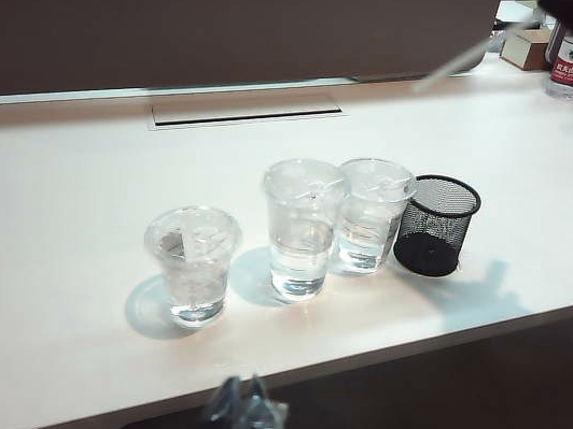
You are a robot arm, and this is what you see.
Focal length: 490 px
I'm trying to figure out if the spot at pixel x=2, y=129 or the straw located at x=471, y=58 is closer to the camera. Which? The spot at pixel x=2, y=129.
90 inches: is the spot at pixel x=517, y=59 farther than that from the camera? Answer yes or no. No.
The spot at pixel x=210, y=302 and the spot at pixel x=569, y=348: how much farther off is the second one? 36.5 inches.
